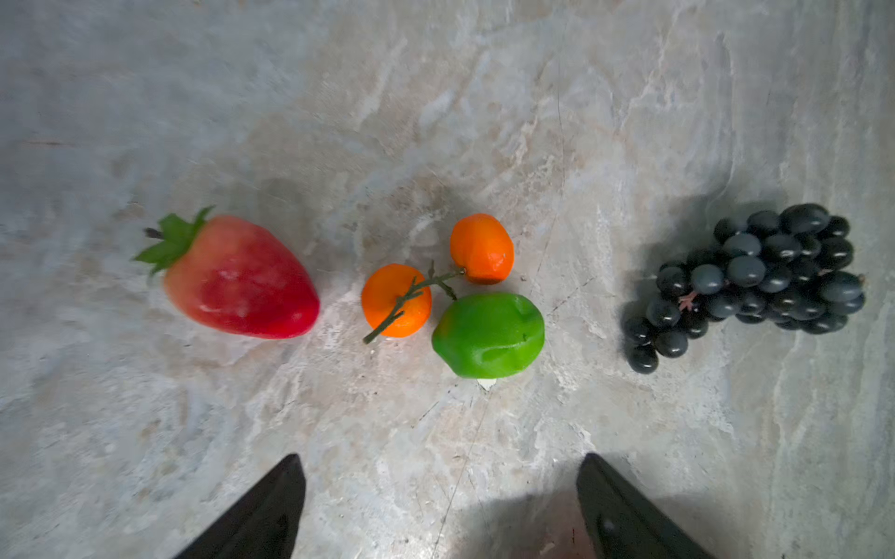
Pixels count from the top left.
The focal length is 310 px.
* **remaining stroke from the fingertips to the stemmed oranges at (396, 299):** 0.097 m
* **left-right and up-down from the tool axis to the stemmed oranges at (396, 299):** Left 0.023 m, up 0.001 m
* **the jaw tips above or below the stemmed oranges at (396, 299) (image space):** Below
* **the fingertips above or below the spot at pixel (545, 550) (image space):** Above
